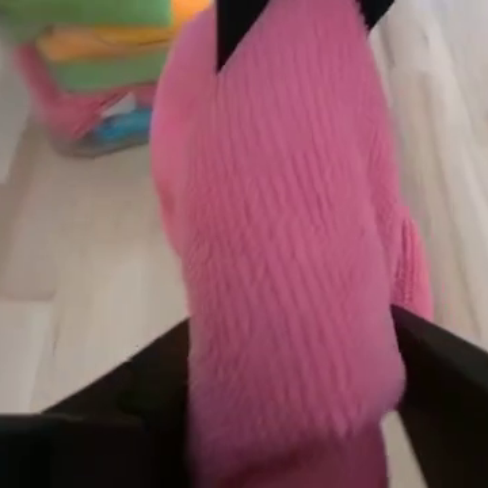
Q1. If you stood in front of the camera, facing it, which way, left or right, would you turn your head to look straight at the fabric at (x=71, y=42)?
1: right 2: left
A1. 1: right

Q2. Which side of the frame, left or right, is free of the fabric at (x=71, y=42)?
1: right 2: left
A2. 1: right

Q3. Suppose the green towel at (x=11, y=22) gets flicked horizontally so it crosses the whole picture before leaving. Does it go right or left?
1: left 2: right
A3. 2: right

